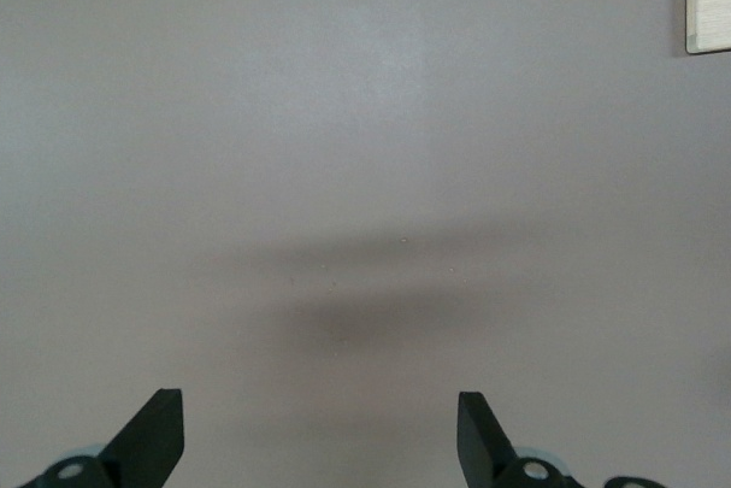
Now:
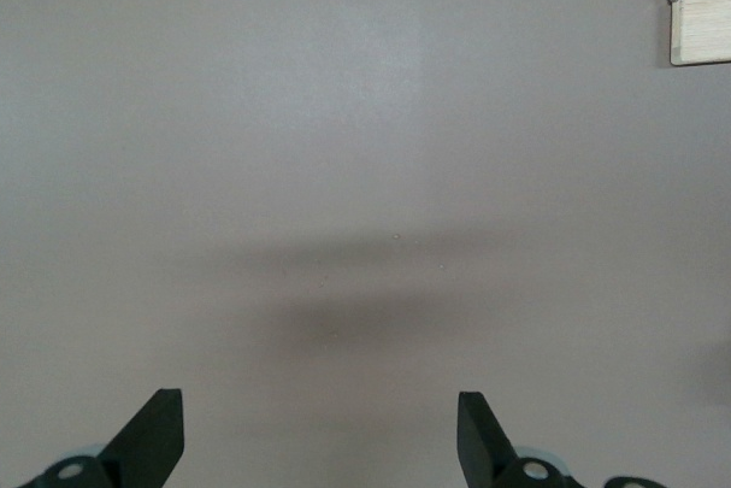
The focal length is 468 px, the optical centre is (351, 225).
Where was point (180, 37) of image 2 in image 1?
[180, 46]
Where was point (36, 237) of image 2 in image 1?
[46, 250]
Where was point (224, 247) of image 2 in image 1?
[231, 255]
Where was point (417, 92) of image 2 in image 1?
[421, 92]
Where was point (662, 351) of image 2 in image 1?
[686, 352]
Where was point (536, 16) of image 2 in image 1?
[542, 9]
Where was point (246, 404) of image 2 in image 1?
[257, 412]
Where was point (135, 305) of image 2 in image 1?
[144, 315]
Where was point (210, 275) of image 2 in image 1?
[217, 284]
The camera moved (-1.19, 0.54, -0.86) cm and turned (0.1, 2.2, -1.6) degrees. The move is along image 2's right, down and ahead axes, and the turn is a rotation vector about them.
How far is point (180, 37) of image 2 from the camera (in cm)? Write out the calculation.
In image 1: (180, 46)
Lens distortion: small
With the camera's turn undone = (180, 46) rotated by (-0.1, -2.2, 1.6) degrees = (165, 39)
Parallax in x = 165 - 180 = -15 px
Pixels from centre = 165 - 351 = -186 px
Depth = (focal length × move right - pixels from centre × move ahead) / parallax = (468 × (-1.19) - (-186) × (-0.86)) / (-15) = (-556.92 - 159.96) / (-15) = -716.88 / (-15) = 47.8 cm
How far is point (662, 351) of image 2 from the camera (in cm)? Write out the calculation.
In image 1: (686, 352)
Lens distortion: small
With the camera's turn undone = (686, 352) rotated by (-0.1, -2.2, 1.6) degrees = (656, 358)
Parallax in y = 358 - 351 = 7 px, too small to triangulate
Depth by eye ≈ 52.0 cm
